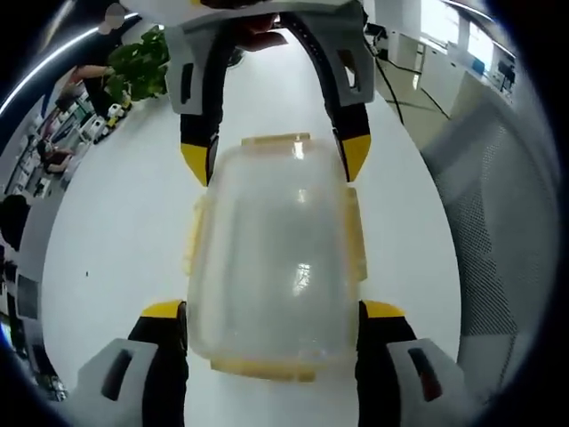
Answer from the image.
**Question:** Give me the depth of pixel (147,221). I need it in m. Roughly is fine. Just the number.
**Answer:** 0.23

**Question:** What's the z-distance of pixel (358,181) from the camera (m)? Roughly is fine. Just the number.
**Answer:** 0.21

**Question:** Please tell me the depth of pixel (388,239) as seen from the camera. I need it in m. Roughly is fine. Just the number.
**Answer:** 0.17

**Question:** how far away is pixel (367,209) from the camera in this shot
I need it in m. Roughly is fine. Just the number.
**Answer:** 0.19

**Question:** Which is farther from the spot the photo was taken from, pixel (380,84) or pixel (434,268)?
**Answer:** pixel (380,84)

**Question:** Let me check the distance from pixel (432,284) to pixel (147,221). I need it in m. Roughly is fine. Just the number.
**Answer:** 0.38

**Question:** please estimate depth for pixel (432,284)
I need it in m. Roughly is fine. Just the number.
**Answer:** 0.14

